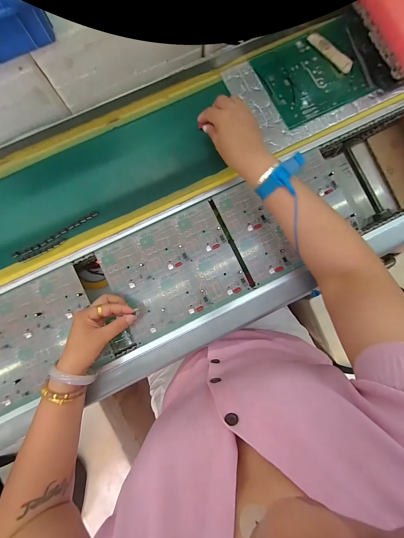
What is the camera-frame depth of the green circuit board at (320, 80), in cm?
41.6
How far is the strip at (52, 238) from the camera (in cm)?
38.3
